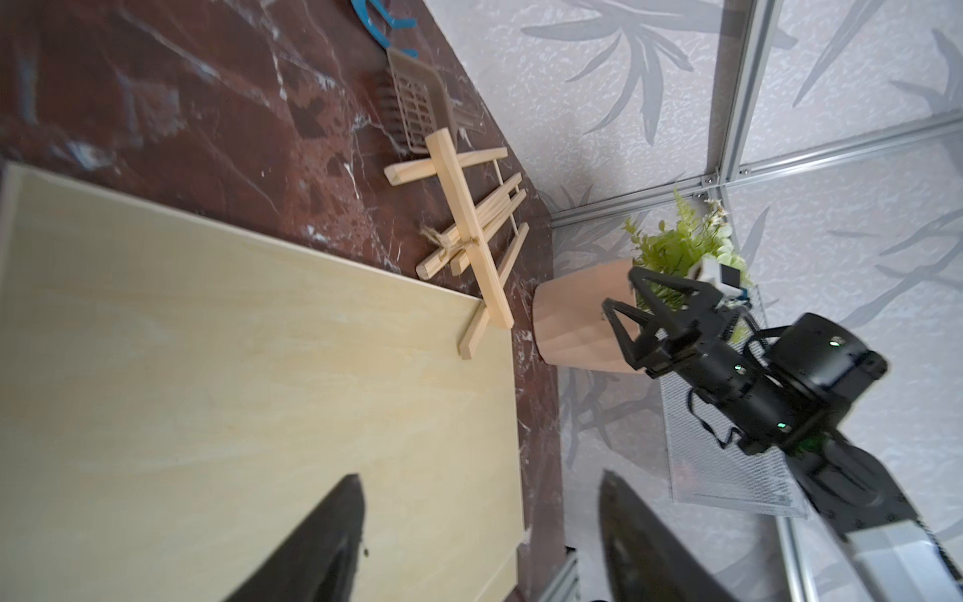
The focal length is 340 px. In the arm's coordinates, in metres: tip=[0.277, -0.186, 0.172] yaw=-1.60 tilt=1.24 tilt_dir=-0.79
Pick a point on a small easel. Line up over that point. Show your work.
Small easel: at (463, 241)
Spot straight below the gripper: (191, 456)
Offset right in the image ≈ 0.215 m
Offset up in the image ≈ 0.190 m
Image right, in the arm's axes = (cos(yaw), sin(yaw)) = (cos(-1.60), sin(-1.60)) = (-0.029, -1.000)
Image up, in the arm's axes = (-sin(yaw), cos(yaw)) = (1.000, -0.029)
Move = offset right × image right + offset up × image up = 0.215 × (-0.029, -1.000) + 0.190 × (1.000, -0.029) = (0.184, -0.221) m
Target = tip + move = (0.277, -0.186) + (0.184, -0.221) = (0.461, -0.407) m
Distance to move = √(0.184² + (-0.221)²) = 0.288 m
Lined up already (within 0.02 m)? 0.288 ≥ 0.02, so no
